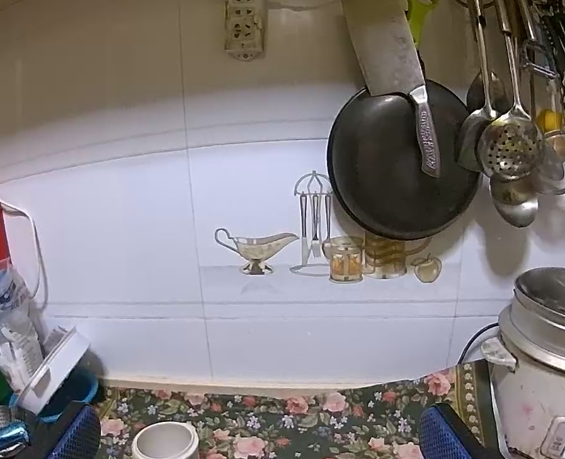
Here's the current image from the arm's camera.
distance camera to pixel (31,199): 64.2 cm.
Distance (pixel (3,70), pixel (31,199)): 29.1 cm.
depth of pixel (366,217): 55.6 cm.
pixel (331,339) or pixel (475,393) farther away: Pixel (331,339).
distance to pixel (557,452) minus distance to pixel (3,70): -21.0 cm.
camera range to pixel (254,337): 66.2 cm.
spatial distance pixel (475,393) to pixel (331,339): 26.6 cm.
